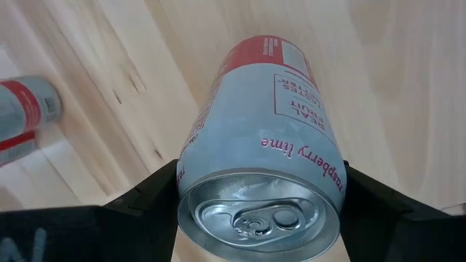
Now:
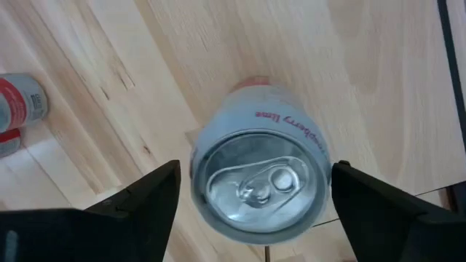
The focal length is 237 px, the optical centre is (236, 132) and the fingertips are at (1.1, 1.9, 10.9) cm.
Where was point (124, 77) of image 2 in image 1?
[135, 80]
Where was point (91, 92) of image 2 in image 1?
[103, 95]
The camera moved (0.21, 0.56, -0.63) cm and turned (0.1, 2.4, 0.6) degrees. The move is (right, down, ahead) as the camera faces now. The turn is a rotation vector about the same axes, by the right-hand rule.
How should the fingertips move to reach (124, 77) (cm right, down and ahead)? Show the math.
Same point in image 1: (135, 80)
Lens distortion: small
Corrected for the turn = (135, 80) rotated by (-0.1, -2.4, -0.6) degrees = (123, 81)
Disparity in y = 81 - 77 = 4 px, too small to triangulate
Estimated depth: about 25.6 cm
Right of the camera = (x - centre x) * depth / focal length = (124 - 236) * 25.6 / 237 = -12.1 cm
Down from the camera = (y - centre y) * depth / focal length = (77 - 132) * 25.6 / 237 = -5.9 cm
Offset = (right, down, depth) - fingertips = (-12.1, -5.9, 25.6) - (1.1, 1.9, 10.9) = (-13.2, -7.8, 14.7) cm
Is that point where the fingertips would close? no
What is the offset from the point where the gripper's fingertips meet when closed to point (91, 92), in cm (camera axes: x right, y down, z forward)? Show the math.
Same point in image 1: (103, 95)
Lens distortion: small
Corrected for the turn = (103, 95) rotated by (-0.1, -2.4, -0.6) degrees = (89, 96)
Disparity in y = 96 - 92 = 4 px, too small to triangulate
Estimated depth: about 26.5 cm
Right of the camera: about -16.4 cm
Down from the camera: about -4.5 cm
Offset = (right, down, depth) - fingertips = (-16.4, -4.5, 26.5) - (1.1, 1.9, 10.9) = (-17.5, -6.4, 15.6) cm
Is that point where the fingertips would close? no
